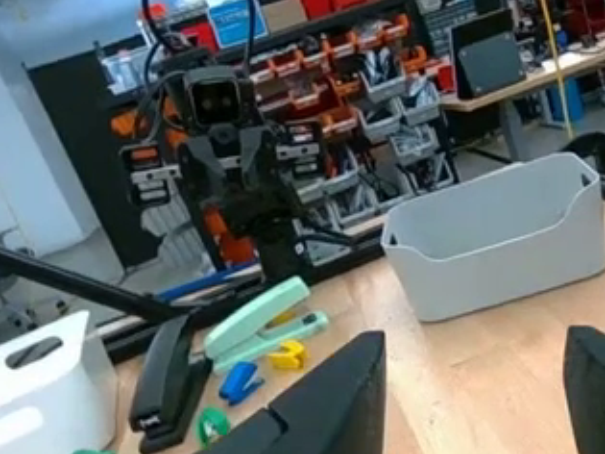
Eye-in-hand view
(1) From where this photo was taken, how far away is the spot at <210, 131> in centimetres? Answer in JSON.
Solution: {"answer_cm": 59.2}
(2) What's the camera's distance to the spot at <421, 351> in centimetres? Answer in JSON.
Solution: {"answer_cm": 50.2}
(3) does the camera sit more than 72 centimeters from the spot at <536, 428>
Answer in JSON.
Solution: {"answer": false}
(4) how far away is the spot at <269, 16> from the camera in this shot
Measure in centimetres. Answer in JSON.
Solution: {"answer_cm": 233.0}
